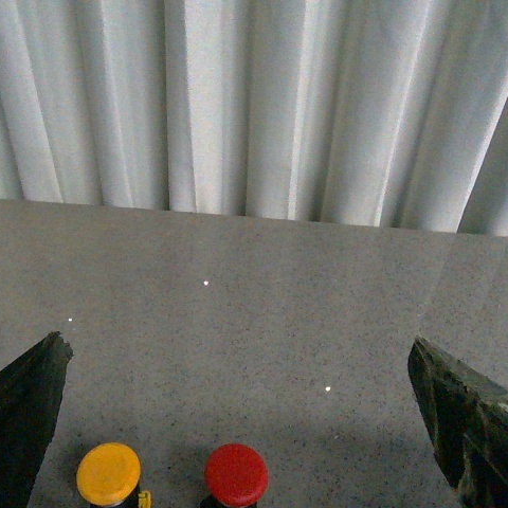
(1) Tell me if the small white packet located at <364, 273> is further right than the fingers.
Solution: can't see any small white packet
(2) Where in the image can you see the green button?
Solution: not found
(3) lateral/vertical alignment correction for the yellow button located at <108, 473>
Roughly is fine.
Solution: left: 60 millimeters, down: 165 millimeters
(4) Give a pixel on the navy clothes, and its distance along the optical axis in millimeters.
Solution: can't see any navy clothes
